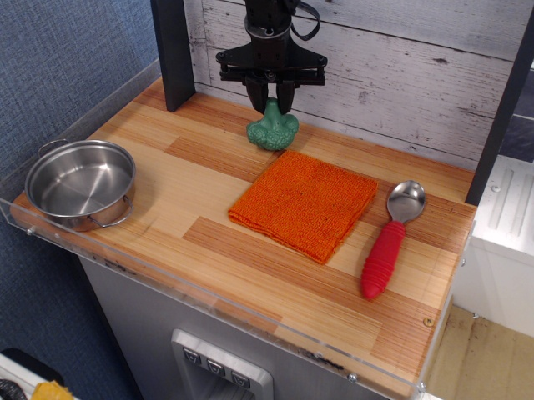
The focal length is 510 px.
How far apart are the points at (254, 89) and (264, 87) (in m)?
0.027
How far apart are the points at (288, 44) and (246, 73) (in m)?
0.048
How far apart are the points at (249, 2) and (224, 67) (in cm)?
8.7
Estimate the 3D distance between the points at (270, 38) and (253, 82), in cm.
6.5
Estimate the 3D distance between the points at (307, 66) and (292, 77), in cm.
2.0
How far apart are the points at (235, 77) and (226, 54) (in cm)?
2.5
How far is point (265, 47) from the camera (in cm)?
44.4
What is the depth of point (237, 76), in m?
0.490
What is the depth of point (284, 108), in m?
0.514
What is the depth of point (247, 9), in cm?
41.5
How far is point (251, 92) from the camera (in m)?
0.495
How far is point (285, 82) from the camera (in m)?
0.478
